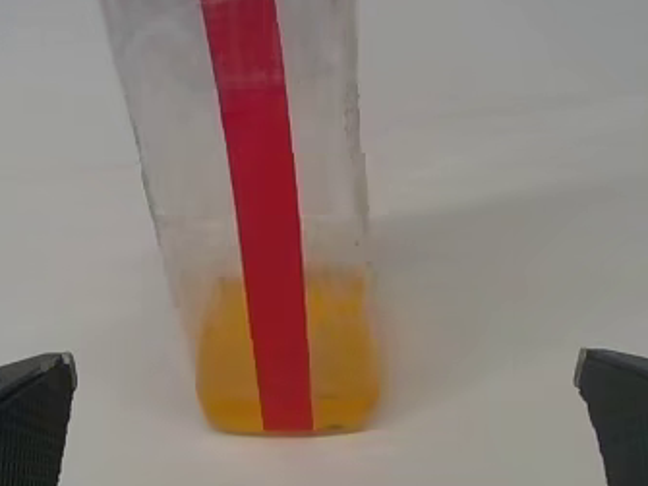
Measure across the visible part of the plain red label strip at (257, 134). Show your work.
Real span ≈ 1.2 cm
Edges: (224, 140), (291, 129)
Apparent span = √((291 − 224)² + (140 − 129)²) = 68 px
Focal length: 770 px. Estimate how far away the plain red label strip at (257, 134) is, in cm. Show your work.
Distance = focal length × real span / apparent span = 770 × 1.2 / 68 = 13.6 cm
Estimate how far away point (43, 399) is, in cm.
9.2
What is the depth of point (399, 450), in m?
0.168
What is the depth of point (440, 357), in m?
0.190
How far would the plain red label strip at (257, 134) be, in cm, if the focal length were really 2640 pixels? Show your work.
Distance = focal length × real span / apparent span = 2640 × 1.2 / 68 = 46.6 cm
